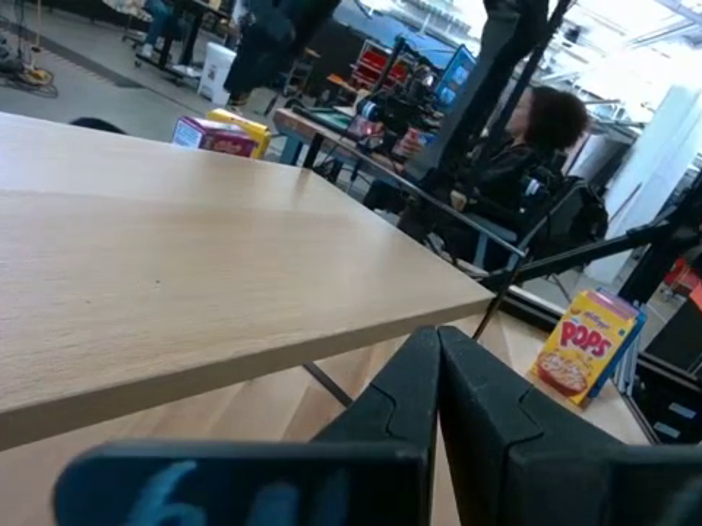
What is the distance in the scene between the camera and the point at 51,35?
16.724ft

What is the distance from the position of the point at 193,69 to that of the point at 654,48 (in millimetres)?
5044

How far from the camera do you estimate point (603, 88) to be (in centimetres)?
478.9

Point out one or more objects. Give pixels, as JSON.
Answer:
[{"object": "person", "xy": [534, 139]}]

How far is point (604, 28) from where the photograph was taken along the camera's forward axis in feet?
15.359

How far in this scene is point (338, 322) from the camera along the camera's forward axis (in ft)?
0.690

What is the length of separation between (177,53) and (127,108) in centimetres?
205.2

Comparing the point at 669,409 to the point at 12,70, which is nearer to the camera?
the point at 669,409

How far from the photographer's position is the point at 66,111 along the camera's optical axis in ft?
11.302

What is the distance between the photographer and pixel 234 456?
3.5 centimetres

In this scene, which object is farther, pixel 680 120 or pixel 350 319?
pixel 680 120

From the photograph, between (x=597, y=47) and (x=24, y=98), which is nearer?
(x=24, y=98)

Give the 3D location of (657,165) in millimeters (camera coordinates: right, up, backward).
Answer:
(3146, 1001, -4555)

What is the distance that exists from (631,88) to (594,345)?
522.5 cm

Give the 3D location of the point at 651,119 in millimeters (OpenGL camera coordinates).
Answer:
(3101, 1490, -4584)

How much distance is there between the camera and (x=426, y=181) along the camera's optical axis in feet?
2.347

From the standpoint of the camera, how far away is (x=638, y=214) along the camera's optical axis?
466.4 centimetres

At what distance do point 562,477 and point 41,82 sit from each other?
15.068 feet
